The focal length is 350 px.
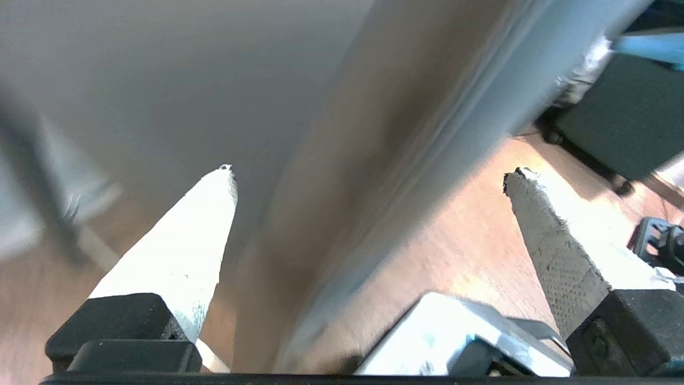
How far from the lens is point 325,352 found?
756 mm

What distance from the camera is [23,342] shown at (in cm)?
58.9

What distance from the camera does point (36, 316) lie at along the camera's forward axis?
615 millimetres

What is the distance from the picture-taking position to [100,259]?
28.01 inches

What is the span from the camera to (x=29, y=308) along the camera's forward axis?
61.7 centimetres

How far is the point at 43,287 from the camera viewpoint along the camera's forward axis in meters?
0.643

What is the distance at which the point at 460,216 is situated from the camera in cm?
114.4

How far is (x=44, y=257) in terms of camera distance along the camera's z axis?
2.236 feet

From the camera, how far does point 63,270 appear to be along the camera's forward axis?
678 millimetres
